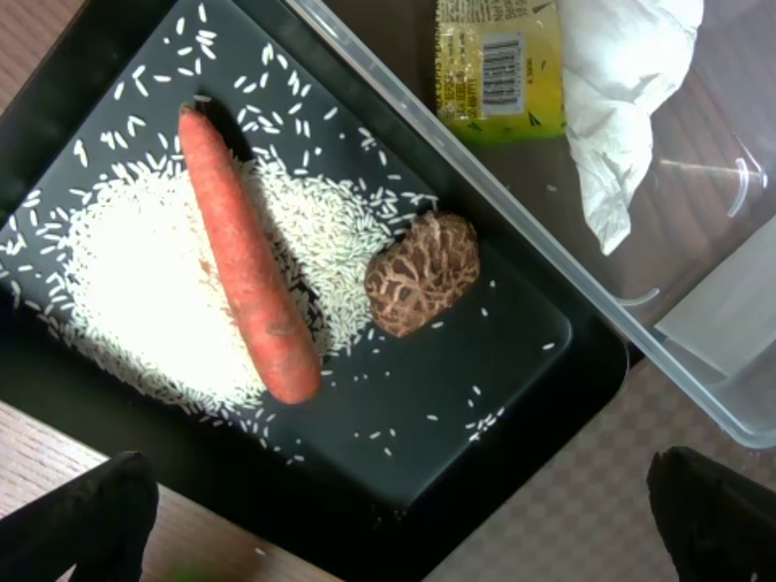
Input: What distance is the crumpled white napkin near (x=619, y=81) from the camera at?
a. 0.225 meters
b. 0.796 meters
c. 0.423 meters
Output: a
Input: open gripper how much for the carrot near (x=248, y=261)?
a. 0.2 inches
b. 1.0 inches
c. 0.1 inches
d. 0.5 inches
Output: b
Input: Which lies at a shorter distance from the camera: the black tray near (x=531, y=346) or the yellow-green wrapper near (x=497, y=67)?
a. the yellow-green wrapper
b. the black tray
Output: a
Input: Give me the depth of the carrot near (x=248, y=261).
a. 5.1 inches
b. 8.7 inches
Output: b
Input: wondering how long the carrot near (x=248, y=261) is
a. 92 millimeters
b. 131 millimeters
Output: b
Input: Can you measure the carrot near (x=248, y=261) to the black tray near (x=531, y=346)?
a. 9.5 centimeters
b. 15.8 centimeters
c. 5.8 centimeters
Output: b
